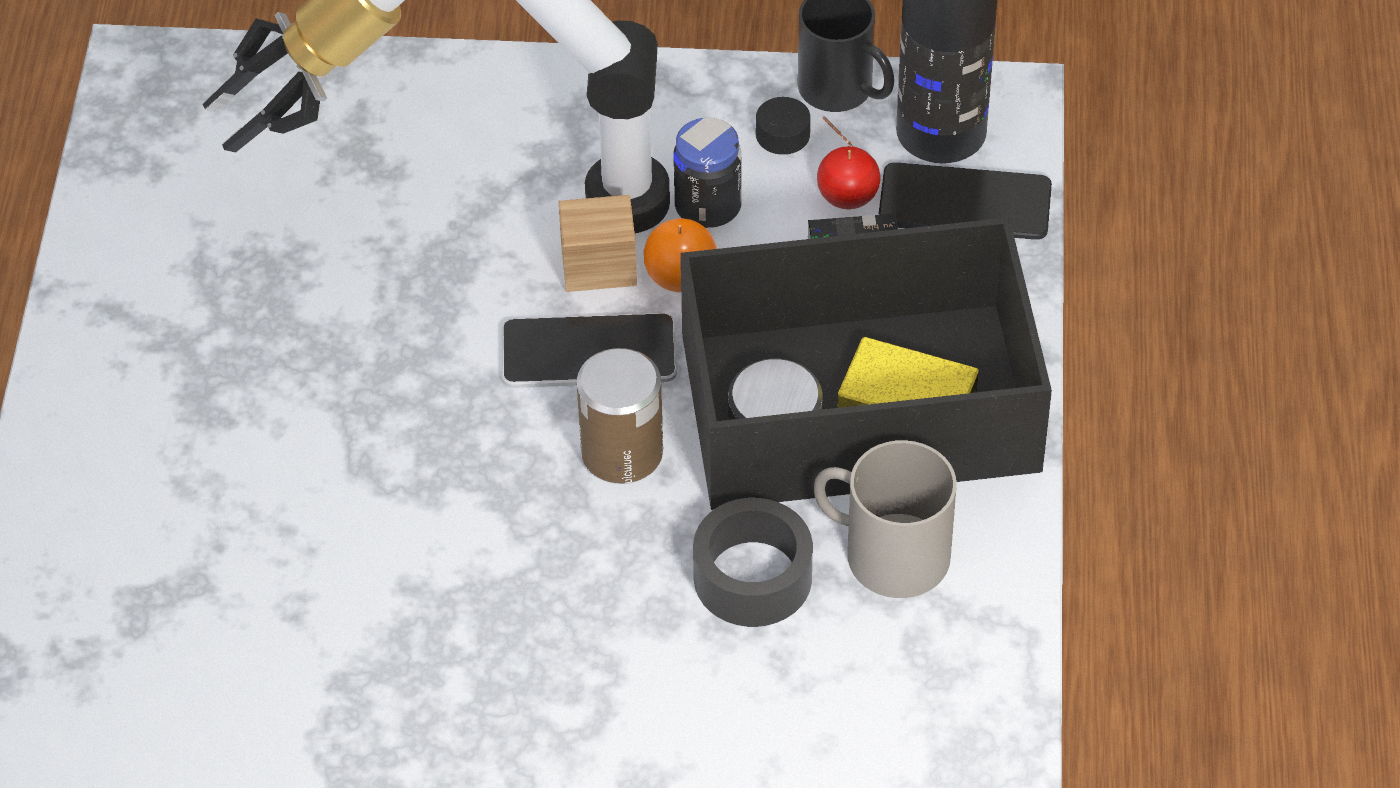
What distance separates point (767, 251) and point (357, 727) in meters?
0.567

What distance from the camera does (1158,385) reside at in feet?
13.021

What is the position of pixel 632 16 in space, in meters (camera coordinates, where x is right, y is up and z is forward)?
(-0.084, 0.470, 4.334)

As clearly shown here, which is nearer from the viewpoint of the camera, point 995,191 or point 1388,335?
point 995,191

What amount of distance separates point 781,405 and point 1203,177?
1198mm

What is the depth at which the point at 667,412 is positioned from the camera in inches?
124.60

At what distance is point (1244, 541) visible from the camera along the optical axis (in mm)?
3834

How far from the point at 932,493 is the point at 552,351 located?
1.291 feet

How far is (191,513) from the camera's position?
10.174 ft

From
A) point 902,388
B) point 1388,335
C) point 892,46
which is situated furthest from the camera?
point 892,46

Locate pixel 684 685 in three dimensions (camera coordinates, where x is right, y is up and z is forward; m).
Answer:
(-0.013, -0.250, 2.984)

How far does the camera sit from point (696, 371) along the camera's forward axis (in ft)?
10.126

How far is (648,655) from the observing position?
3.003 meters

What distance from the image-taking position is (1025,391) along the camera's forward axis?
3.023m

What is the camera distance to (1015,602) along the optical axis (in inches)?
119.40

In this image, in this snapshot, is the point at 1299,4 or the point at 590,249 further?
the point at 1299,4

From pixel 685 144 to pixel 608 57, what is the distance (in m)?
0.146

